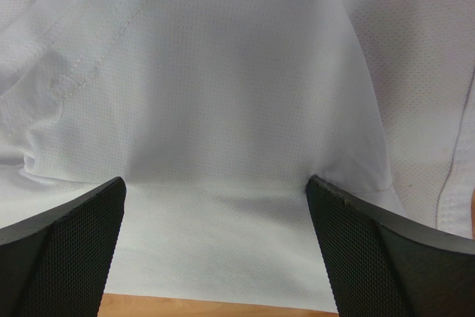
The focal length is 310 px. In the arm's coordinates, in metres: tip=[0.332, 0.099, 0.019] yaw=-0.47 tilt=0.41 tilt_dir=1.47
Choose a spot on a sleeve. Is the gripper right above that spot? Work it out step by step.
Sleeve: at (41, 68)
Where the gripper would land: (219, 175)
Error right in the image ≈ -0.084 m
Error up in the image ≈ 0.051 m
Image right, in the arm's axes = (cos(yaw), sin(yaw)) = (cos(-0.47), sin(-0.47)) = (0.892, -0.453)
Image up, in the arm's axes = (-sin(yaw), cos(yaw)) = (0.453, 0.892)
Move = error right × image right + error up × image up = -0.084 × (0.892, -0.453) + 0.051 × (0.453, 0.892) = (-0.052, 0.084) m
New position = tip + move = (0.332, 0.099) + (-0.052, 0.084) = (0.280, 0.183) m
Distance to move = √((-0.052)² + 0.084²) = 0.099 m
Lined up (within 0.02 m)? 0.099 ≥ 0.02, so no
